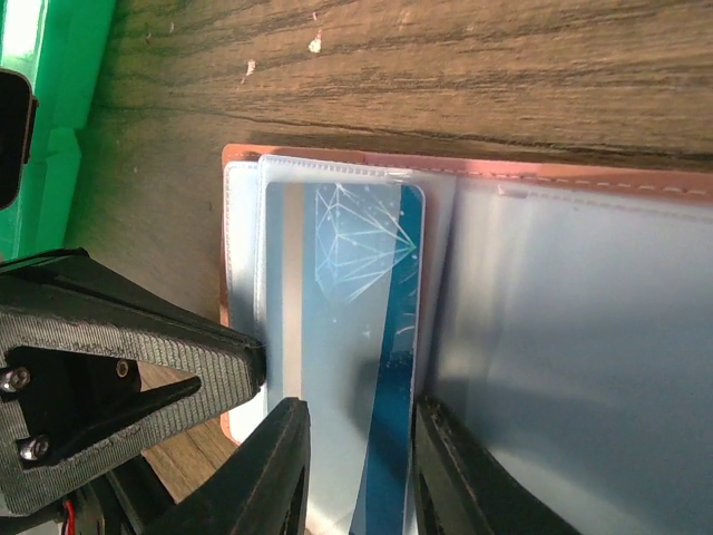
Q: What left-right and up-down translation of the end effector aligns it with the green tray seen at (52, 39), leaving depth alone?
A: Left 0.147 m; up 0.083 m.
Q: What left-right and up-down translation of the end effector aligns it with the sleeved blue card, leaving depth alone?
A: Left 0.005 m; up 0.031 m.
Q: Tool tip moves 0.05 m along its heading. Still short of the sleeved blue card afterwards?
A: No.
Q: How far must you still advance to be level with the green tray?
A: Approximately 0.157 m.
